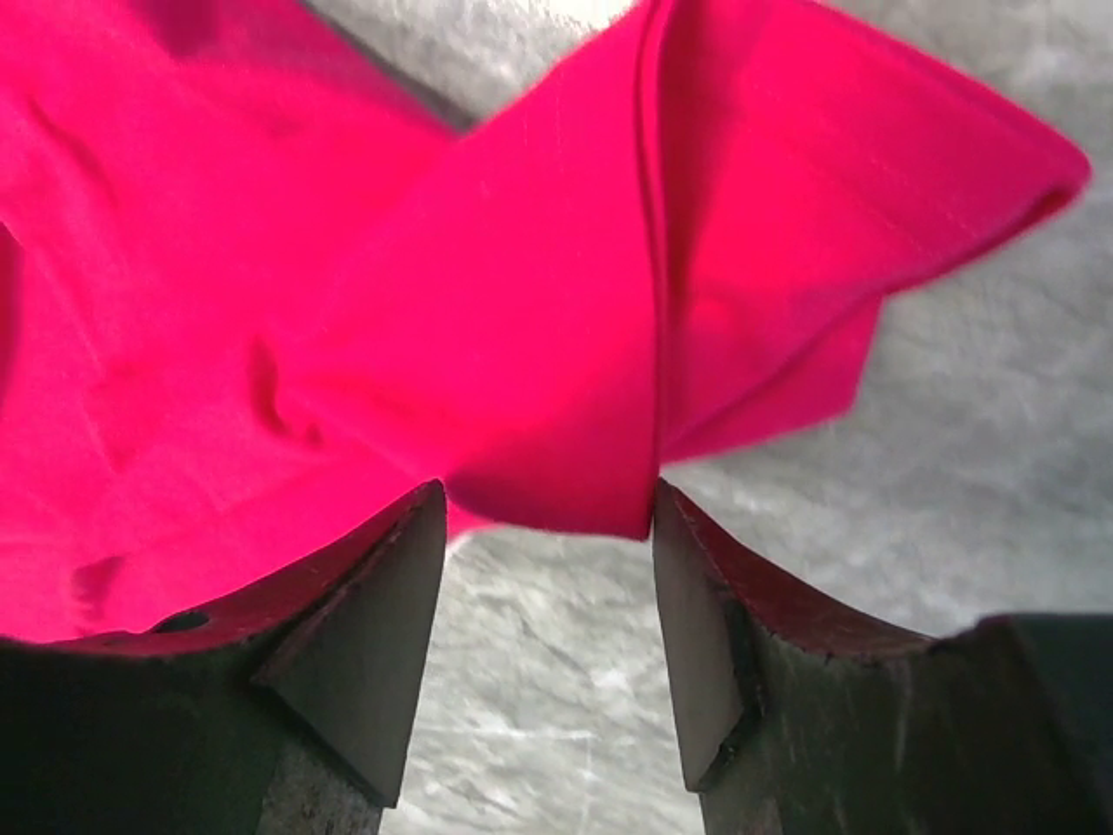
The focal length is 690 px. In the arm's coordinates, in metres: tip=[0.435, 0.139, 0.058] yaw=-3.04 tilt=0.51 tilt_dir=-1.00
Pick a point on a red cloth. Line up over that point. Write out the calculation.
Red cloth: pixel (291, 303)
Spot straight below the gripper: (560, 471)
Offset right in the picture: about -0.080 m
Offset up in the picture: about 0.029 m
Picture right, in the arm's axes = (cos(yaw), sin(yaw)) = (cos(-3.04), sin(-3.04)) = (-0.995, -0.101)
Picture up, in the arm's axes = (-sin(yaw), cos(yaw)) = (0.101, -0.995)
Move = offset right * picture right + offset up * picture up = -0.080 * (-0.995, -0.101) + 0.029 * (0.101, -0.995) = (0.083, -0.021) m
Goal = tip + move = (0.435, 0.139) + (0.083, -0.021) = (0.518, 0.118) m
Length of the move = sqrt(0.083^2 + (-0.021)^2) = 0.086 m
Lined up before the move (within 0.02 m)? 0.086 >= 0.02, so no
